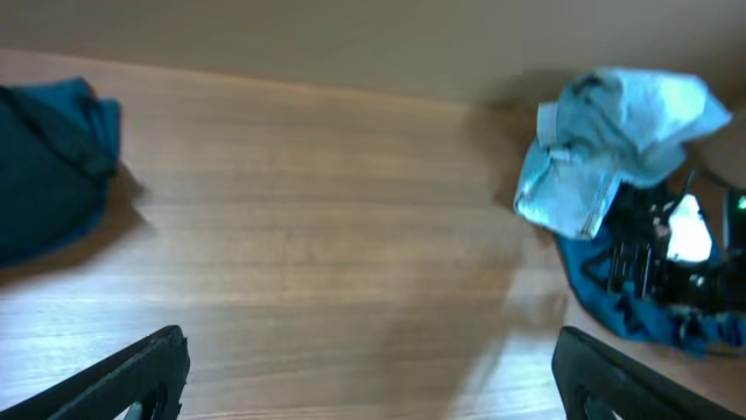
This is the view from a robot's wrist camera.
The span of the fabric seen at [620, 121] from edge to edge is 21.8 cm.
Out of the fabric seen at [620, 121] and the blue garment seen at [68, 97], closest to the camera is the blue garment.
